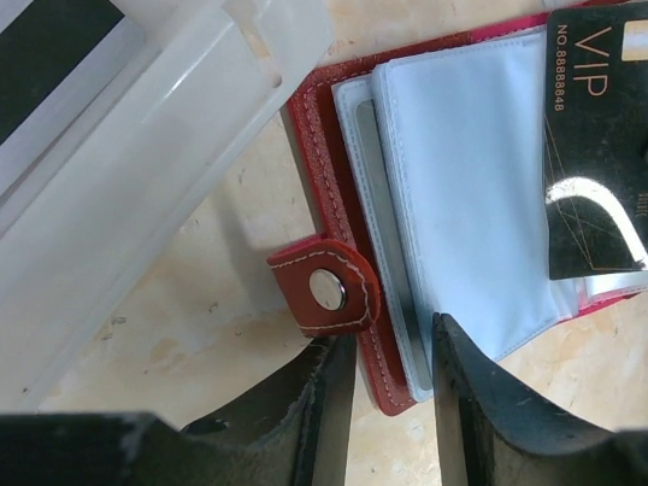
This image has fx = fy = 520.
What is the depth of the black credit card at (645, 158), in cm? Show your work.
Real span ≈ 8.4 cm
Opposite edges: (644, 269), (647, 1)
Apparent span = √((647 - 644)² + (269 - 1)²) = 268 px
Distance from the camera = focal length × real span / apparent span = 520 × 8.4 / 268 = 16.3 cm
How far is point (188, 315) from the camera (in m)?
0.133
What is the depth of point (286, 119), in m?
0.135
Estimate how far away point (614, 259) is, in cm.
17.5
